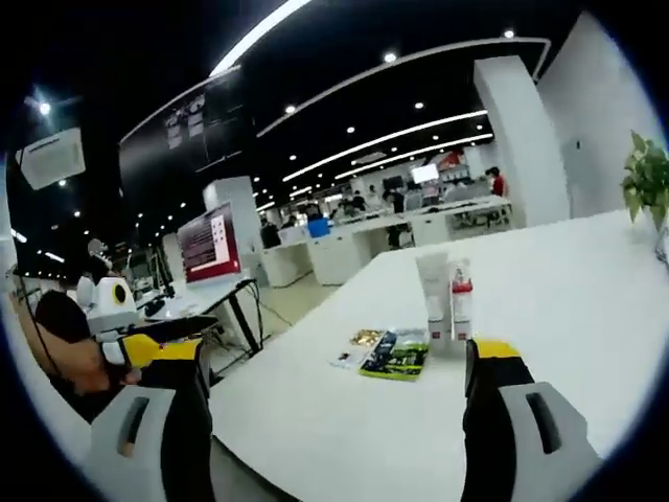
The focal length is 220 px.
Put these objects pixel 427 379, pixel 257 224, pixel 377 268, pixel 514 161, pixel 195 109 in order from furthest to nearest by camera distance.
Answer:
pixel 257 224
pixel 514 161
pixel 377 268
pixel 195 109
pixel 427 379

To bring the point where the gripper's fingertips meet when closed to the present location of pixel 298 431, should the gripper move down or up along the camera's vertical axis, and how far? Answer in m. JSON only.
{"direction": "down", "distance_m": 0.235}

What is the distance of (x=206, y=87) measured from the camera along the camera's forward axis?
494 millimetres

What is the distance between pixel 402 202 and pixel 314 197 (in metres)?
2.630

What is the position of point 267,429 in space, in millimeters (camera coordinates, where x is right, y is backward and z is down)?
(-116, -262, 305)

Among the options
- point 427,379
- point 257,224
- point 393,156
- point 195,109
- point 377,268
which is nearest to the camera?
point 427,379

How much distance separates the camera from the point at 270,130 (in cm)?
328.5

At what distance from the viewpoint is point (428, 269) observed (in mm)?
349

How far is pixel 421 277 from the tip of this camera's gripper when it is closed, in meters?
0.267

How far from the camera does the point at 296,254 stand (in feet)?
13.377

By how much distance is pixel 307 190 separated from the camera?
5520mm

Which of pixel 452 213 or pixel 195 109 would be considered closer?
pixel 195 109

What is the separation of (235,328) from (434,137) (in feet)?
19.907

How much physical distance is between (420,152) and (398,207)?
2.676 meters

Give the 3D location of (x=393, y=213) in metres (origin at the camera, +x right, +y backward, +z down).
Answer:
(1.013, -3.834, -0.589)

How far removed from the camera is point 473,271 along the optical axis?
2.083 ft

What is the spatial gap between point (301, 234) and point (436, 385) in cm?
350.2

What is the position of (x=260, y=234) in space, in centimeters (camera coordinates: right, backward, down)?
(-136.2, -381.3, -21.7)

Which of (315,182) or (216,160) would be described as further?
(315,182)

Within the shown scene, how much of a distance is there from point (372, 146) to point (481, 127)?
3.196 m

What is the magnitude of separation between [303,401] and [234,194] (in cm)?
496.6

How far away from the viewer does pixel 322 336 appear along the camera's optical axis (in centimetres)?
55.2

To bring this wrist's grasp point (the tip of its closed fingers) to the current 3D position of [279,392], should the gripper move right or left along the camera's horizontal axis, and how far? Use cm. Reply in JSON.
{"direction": "left", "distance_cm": 12.4}

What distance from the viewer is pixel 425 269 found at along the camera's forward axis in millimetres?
351

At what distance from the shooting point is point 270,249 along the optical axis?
3.736 m

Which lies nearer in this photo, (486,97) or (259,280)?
(486,97)

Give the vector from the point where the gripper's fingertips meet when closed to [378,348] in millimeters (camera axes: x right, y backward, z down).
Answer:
(78, -300, 160)
